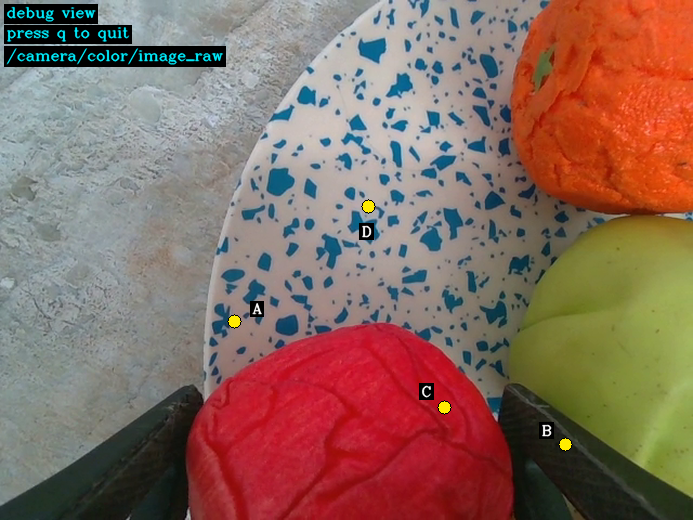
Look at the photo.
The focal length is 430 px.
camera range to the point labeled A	10.8 centimetres.
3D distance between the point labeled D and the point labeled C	6.3 centimetres.
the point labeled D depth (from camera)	12.3 centimetres.
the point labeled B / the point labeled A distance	7.7 centimetres.
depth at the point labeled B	6.7 centimetres.
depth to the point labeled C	7.7 centimetres.
